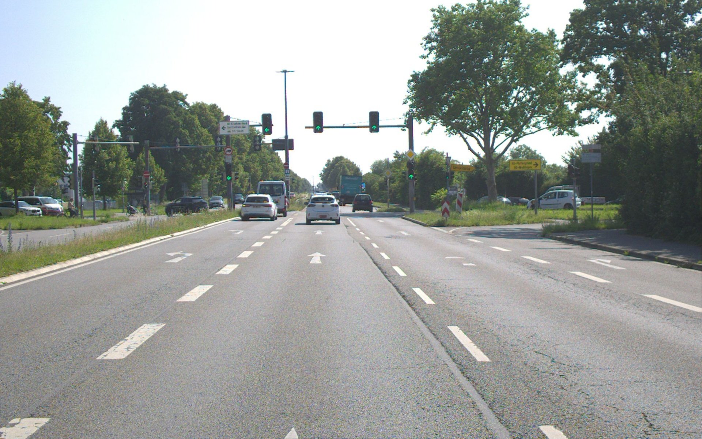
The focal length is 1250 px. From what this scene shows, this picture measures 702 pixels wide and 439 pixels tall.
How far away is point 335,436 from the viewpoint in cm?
790

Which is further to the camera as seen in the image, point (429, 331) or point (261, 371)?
point (429, 331)

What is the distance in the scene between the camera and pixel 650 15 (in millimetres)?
54288

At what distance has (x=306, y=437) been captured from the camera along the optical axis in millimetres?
7890

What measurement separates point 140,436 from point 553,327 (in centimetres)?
770

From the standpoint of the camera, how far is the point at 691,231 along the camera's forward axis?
3724 cm

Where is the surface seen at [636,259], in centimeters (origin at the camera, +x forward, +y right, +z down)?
(3043, 699, 108)

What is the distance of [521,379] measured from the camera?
10.4m

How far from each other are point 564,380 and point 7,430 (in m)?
4.64

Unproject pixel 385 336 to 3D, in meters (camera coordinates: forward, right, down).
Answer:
(13.51, 0.40, 1.30)

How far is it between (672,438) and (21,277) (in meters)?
15.1

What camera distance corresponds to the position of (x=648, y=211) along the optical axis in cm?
4237

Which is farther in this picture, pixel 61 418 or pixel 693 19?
pixel 693 19

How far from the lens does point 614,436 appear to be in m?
8.06

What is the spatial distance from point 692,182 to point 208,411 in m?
31.2

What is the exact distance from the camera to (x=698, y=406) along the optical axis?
928 cm

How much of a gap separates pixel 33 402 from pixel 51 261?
15.8 m

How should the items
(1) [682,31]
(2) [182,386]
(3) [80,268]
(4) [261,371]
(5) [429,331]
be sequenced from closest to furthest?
(2) [182,386] < (4) [261,371] < (5) [429,331] < (3) [80,268] < (1) [682,31]

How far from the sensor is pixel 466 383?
33.6ft

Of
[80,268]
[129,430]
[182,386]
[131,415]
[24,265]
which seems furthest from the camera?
[80,268]

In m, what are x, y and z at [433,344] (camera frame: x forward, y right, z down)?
(12.75, 0.86, 1.31)

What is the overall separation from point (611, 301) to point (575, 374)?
312 inches

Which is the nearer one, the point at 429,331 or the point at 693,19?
the point at 429,331
